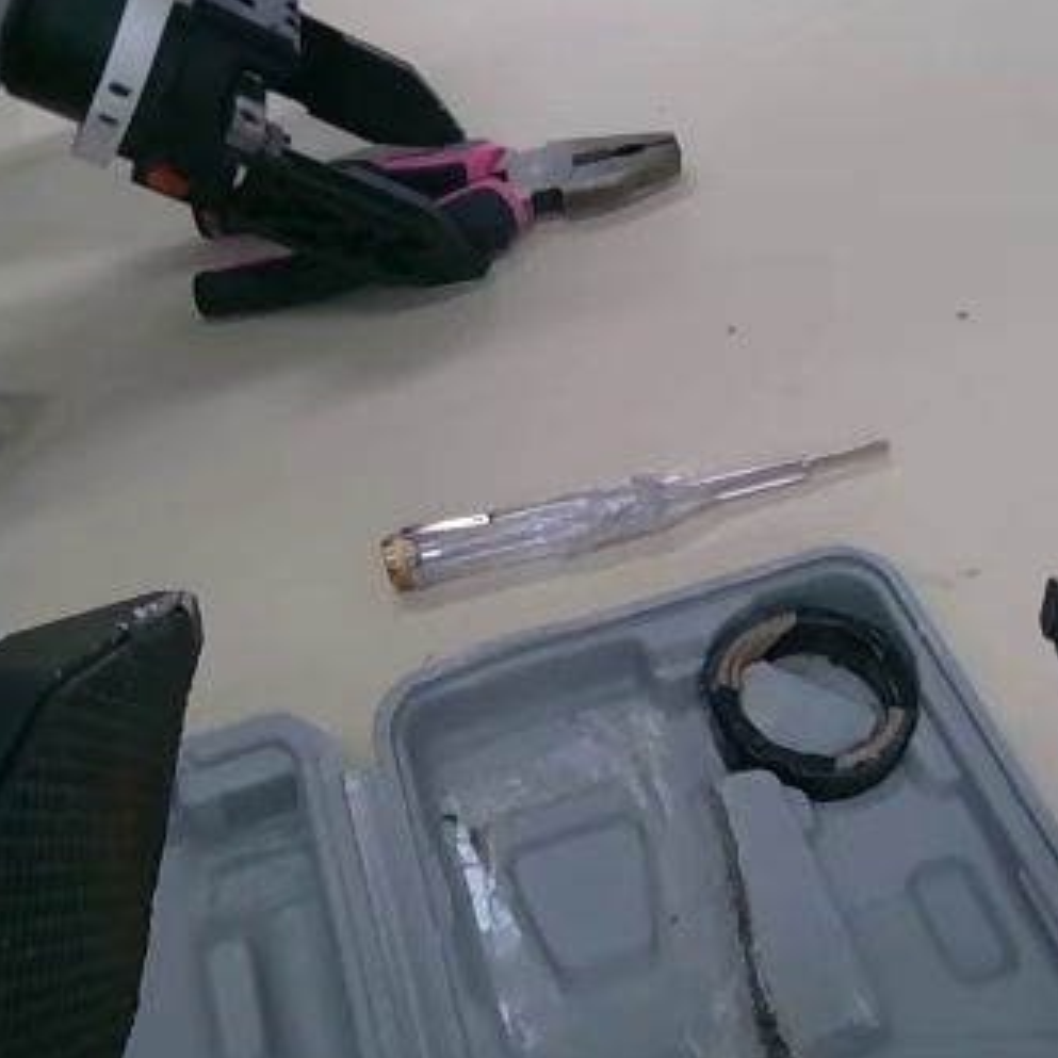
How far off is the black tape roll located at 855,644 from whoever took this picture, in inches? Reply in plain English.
The camera is separated from the black tape roll located at 855,644 by 10.8 in.
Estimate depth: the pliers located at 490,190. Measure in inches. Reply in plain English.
In camera coordinates, the pliers located at 490,190 has a depth of 15.0 in.
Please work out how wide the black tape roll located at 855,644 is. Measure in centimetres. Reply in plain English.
The black tape roll located at 855,644 measures 4.4 cm across.
